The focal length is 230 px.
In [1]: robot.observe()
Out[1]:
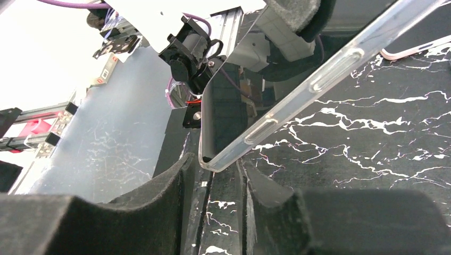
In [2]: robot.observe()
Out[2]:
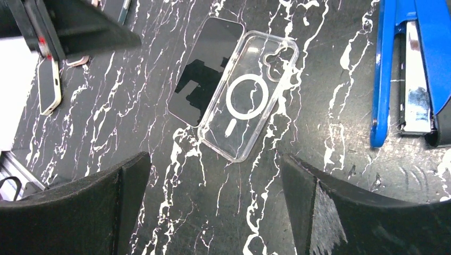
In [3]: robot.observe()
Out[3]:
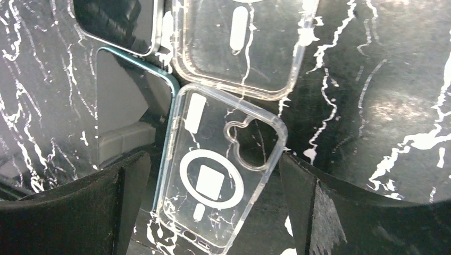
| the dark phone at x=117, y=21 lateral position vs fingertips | left: 6.4 centimeters |
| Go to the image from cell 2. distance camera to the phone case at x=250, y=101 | 27.8 centimeters |
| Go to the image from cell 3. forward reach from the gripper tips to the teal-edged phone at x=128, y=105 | 5.2 centimeters |
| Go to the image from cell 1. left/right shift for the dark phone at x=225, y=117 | right: 0.8 centimeters |
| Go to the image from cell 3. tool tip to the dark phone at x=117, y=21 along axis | 7.1 centimeters |
